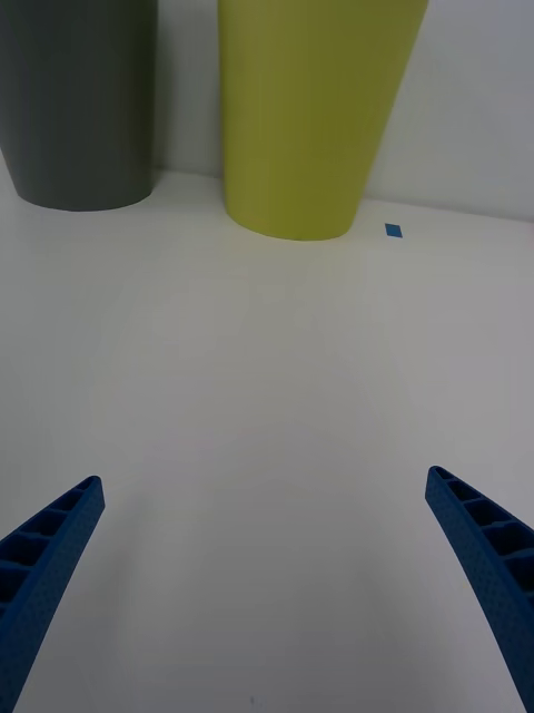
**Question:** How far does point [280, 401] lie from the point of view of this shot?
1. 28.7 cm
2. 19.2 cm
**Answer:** 1. 28.7 cm

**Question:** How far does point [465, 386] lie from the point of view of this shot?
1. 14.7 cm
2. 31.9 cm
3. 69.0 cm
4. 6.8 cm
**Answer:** 2. 31.9 cm

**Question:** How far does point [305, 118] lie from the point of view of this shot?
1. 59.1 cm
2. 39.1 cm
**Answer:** 2. 39.1 cm

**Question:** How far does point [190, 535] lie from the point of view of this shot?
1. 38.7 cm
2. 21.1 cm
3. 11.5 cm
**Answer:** 2. 21.1 cm

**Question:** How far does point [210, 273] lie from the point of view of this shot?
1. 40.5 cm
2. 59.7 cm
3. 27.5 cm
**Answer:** 1. 40.5 cm

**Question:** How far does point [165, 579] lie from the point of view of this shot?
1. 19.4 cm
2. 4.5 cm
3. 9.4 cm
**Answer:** 1. 19.4 cm

